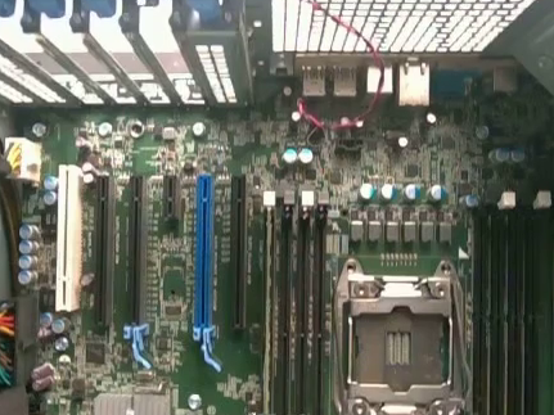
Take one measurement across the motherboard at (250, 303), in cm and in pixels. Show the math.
Physical span ≈ 30.5 cm
Endpoints: (43, 305), (549, 302)
Apparent span = √((549 − 43)² + (305 − 302)²) = 506 px
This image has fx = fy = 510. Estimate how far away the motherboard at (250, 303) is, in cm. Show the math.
Distance from the camera = focal length × physical span / apparent span = 510 × 30.5 / 506 = 30.7 cm
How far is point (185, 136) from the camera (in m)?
0.31
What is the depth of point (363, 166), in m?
0.31
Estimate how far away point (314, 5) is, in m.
0.22
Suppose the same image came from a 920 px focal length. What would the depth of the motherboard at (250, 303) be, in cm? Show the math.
Distance from the camera = focal length × physical span / apparent span = 920 × 30.5 / 506 = 55.5 cm
